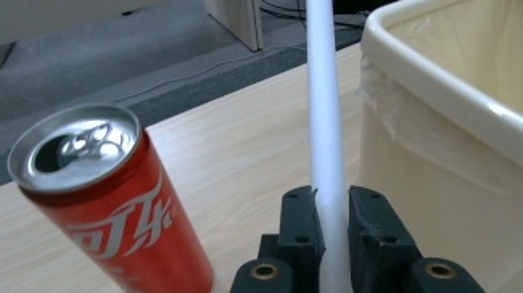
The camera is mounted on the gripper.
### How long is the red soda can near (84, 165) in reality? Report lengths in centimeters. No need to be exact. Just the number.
14

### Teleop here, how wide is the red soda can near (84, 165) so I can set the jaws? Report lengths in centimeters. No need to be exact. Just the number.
5

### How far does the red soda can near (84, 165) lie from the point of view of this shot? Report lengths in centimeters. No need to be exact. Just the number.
14

